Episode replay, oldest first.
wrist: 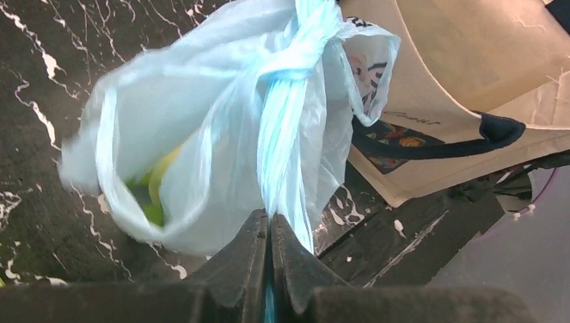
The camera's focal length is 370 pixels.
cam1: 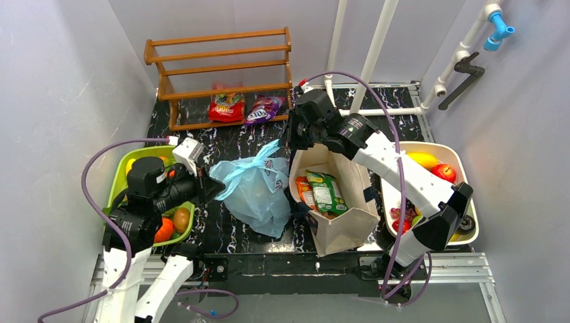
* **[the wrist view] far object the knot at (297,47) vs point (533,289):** point (533,289)
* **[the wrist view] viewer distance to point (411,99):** 286 mm
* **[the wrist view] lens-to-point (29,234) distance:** 348 mm
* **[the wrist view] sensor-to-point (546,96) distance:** 335 mm
